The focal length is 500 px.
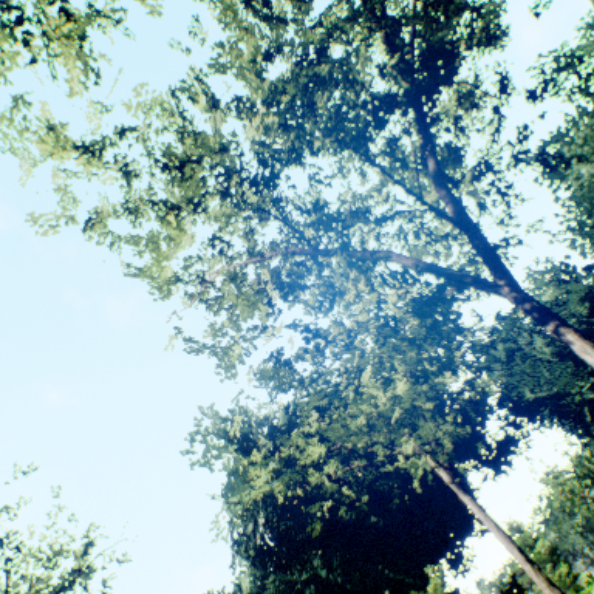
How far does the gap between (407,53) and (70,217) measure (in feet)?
39.4

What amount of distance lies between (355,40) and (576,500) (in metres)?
65.3

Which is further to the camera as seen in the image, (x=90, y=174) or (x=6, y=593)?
(x=6, y=593)

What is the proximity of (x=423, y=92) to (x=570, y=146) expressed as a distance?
22470 mm

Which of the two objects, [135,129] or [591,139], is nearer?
[135,129]

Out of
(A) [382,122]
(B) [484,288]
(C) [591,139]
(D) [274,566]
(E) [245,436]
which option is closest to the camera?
(B) [484,288]

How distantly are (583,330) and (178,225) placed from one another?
49.8m

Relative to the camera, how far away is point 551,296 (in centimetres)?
5987

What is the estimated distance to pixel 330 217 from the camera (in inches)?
719

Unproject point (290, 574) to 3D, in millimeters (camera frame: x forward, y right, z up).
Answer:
(34313, -559, -20366)

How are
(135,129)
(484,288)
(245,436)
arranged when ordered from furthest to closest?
1. (245,436)
2. (484,288)
3. (135,129)

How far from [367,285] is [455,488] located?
17631 millimetres

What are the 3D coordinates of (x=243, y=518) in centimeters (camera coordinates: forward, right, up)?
(3515, -402, -1658)

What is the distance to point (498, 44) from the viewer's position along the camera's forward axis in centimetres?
2448

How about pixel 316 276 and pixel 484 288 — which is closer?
pixel 484 288

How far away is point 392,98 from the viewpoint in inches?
645

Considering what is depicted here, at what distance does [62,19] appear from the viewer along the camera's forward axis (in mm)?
10744

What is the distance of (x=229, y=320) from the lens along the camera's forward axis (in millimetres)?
20998

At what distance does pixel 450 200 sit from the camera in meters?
16.9

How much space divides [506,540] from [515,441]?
24231mm

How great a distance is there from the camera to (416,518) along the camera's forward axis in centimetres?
4222

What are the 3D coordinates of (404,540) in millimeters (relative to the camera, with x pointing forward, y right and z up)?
(36402, 8126, -18667)

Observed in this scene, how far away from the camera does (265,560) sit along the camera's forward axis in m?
37.3
